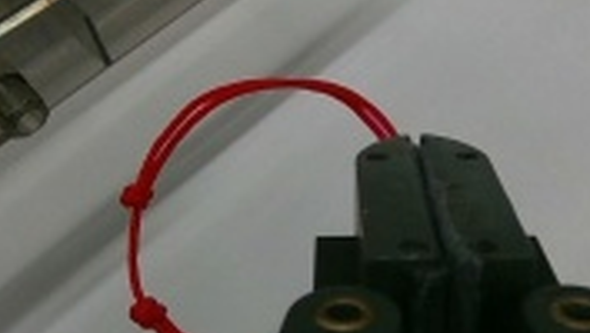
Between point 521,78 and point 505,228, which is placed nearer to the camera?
point 505,228

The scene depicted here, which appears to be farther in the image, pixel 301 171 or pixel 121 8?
pixel 301 171

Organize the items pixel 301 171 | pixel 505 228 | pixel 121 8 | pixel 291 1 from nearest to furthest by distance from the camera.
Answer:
pixel 505 228 < pixel 121 8 < pixel 301 171 < pixel 291 1

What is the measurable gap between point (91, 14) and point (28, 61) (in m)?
0.02

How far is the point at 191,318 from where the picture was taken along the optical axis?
18.1 centimetres

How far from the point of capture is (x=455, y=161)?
105 mm

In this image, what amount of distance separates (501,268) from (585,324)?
12mm

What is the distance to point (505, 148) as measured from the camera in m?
0.20

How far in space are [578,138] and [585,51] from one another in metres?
0.03

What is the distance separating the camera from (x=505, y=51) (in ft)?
0.70

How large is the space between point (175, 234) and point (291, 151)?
39 mm

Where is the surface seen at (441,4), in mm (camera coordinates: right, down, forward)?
(47, -51, 224)

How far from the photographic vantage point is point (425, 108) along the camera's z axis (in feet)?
0.68

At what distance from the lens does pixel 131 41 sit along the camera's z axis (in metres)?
0.18

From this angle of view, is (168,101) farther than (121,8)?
Yes

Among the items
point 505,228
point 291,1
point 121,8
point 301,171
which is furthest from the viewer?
point 291,1

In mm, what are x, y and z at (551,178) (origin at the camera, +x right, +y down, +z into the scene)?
(69, 3, 191)

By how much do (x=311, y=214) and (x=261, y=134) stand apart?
0.095 ft

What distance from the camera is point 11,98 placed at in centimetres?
15.1

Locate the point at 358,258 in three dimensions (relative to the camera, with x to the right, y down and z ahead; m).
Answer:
(0.008, 0.011, 0.088)

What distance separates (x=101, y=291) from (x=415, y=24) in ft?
0.39

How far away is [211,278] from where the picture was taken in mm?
186

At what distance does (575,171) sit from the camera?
191 millimetres
